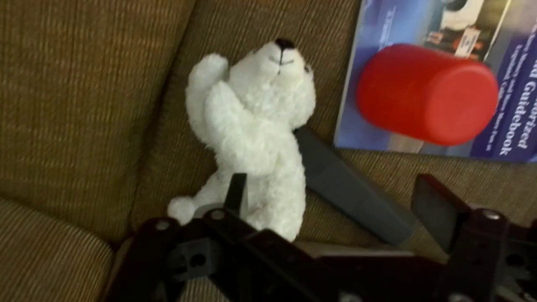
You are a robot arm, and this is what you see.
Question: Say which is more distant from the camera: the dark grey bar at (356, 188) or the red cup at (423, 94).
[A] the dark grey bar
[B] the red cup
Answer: A

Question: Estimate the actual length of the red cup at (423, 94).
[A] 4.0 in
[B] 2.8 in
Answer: A

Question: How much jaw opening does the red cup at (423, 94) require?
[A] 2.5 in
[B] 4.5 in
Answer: A

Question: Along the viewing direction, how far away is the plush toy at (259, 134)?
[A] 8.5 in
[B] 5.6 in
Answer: A

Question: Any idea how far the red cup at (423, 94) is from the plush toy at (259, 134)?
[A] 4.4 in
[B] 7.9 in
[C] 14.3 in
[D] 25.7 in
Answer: A

